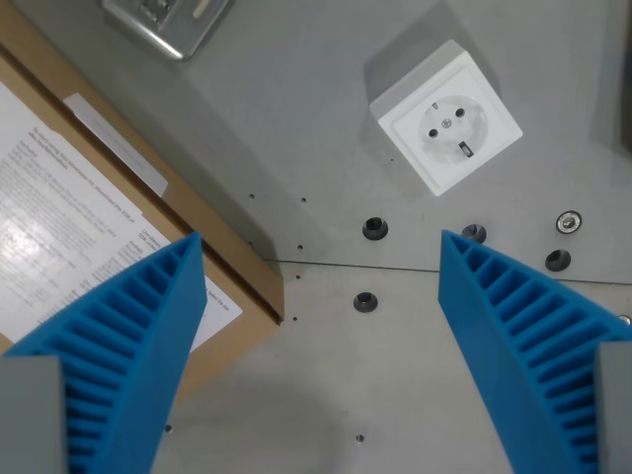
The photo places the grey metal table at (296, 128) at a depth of 0.393 meters.
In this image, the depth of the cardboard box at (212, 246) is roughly 0.367 meters.
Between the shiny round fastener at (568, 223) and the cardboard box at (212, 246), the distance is 0.247 meters.
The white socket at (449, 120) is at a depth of 0.359 meters.
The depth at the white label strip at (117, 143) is 0.352 meters.
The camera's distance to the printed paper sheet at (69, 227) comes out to 0.357 meters.
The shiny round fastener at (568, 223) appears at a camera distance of 0.423 meters.
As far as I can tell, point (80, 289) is 0.375 meters from the camera.
